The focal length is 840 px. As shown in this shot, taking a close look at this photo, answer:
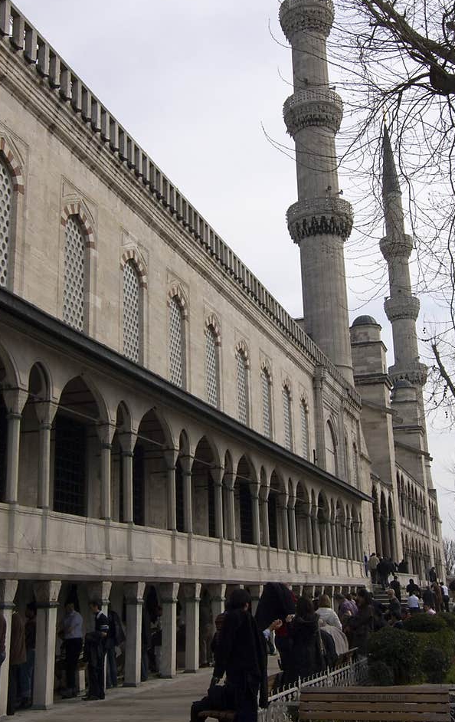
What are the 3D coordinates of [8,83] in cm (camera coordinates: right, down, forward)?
(-400, -506, 1530)

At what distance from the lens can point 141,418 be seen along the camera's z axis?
53.6 ft

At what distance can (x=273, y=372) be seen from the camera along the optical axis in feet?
99.4

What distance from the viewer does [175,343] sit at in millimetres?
21873

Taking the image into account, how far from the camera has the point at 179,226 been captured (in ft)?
72.9

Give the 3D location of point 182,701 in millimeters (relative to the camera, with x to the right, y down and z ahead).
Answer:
(-666, 5051, 12315)

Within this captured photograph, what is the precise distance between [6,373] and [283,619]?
229 inches

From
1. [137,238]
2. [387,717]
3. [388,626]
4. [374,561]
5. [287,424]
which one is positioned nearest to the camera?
[387,717]

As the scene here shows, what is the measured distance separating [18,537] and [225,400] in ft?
43.5

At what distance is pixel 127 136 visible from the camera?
1987 cm

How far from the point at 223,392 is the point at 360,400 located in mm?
21739

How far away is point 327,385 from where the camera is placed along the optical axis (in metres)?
37.3

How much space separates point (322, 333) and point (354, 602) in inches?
1025

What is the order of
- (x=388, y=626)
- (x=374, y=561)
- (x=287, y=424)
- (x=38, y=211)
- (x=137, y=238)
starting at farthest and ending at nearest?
1. (x=374, y=561)
2. (x=287, y=424)
3. (x=137, y=238)
4. (x=38, y=211)
5. (x=388, y=626)

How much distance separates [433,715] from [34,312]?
803 centimetres

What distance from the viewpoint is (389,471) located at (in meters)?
51.9

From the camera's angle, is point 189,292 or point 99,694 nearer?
point 99,694

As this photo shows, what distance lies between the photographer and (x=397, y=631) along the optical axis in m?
11.2

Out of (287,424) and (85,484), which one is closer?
(85,484)

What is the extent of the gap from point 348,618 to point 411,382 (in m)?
63.5

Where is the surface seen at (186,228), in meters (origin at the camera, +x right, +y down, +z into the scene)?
(-1.12, -3.60, 22.75)

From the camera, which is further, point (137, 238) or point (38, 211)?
point (137, 238)

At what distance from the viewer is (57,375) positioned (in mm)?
13493
